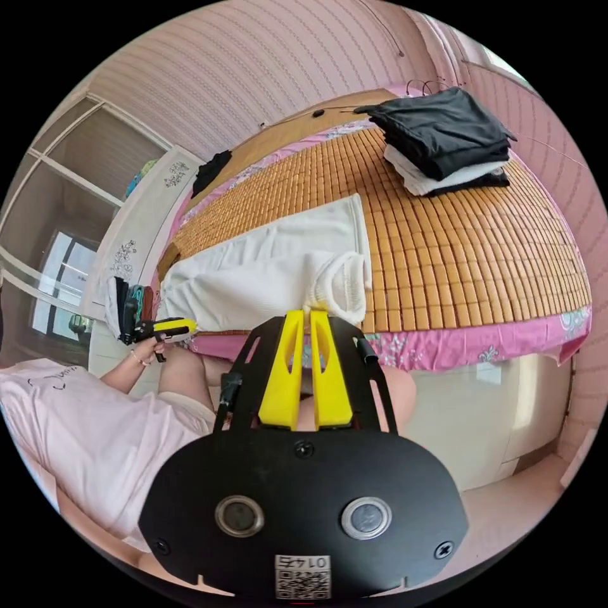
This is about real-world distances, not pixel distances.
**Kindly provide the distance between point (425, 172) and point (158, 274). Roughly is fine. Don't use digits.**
One hundred thirty-six centimetres

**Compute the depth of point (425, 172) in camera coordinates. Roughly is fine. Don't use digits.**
Twenty-six centimetres

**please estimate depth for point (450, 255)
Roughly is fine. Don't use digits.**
Twenty-five centimetres

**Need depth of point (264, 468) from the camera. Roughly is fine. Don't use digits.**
Four centimetres

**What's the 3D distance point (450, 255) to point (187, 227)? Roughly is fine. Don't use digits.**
One hundred thirty-seven centimetres

